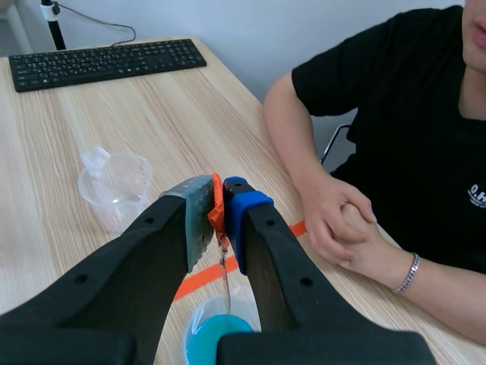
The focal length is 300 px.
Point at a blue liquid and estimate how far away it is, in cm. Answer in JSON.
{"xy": [201, 346], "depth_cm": 33.4}
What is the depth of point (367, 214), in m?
0.435
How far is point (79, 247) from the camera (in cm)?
41.2
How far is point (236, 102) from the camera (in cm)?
68.3
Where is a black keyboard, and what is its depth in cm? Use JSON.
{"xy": [38, 71], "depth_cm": 61.7}
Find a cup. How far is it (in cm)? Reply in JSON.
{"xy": [114, 182], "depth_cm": 44.5}
